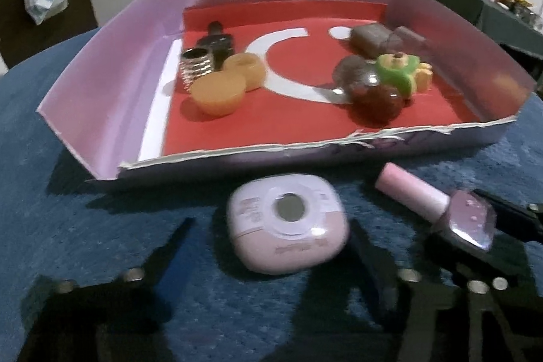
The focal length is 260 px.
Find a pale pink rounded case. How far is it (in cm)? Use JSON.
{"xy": [287, 228], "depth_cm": 9.9}
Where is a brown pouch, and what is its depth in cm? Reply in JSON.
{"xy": [370, 37], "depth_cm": 22.1}
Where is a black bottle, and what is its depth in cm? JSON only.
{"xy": [215, 37], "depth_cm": 21.1}
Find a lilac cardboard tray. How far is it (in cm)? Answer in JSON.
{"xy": [231, 158], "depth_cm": 10.4}
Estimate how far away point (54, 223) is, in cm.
11.6
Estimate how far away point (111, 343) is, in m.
0.078
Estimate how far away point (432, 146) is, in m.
0.134
